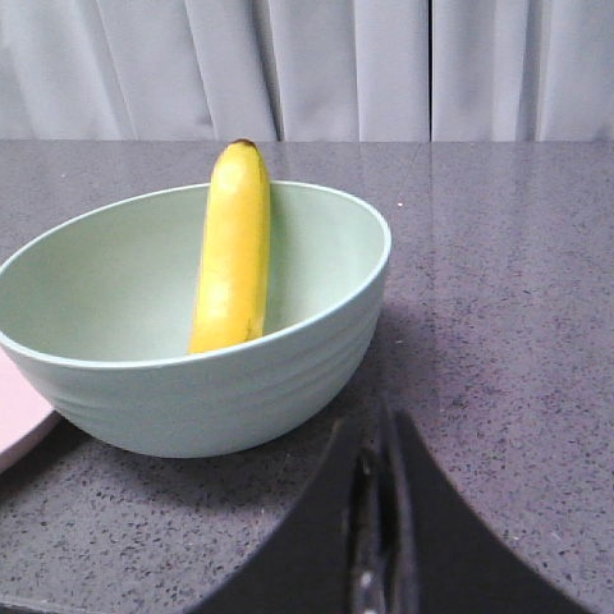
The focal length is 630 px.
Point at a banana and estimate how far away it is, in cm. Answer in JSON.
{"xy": [233, 250], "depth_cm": 35.5}
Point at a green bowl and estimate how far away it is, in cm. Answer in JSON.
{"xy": [189, 385], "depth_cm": 24.9}
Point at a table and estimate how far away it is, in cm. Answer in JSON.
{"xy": [598, 283], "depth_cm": 46.1}
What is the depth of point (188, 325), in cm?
40.8
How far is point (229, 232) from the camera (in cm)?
36.0
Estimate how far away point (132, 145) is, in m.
0.84
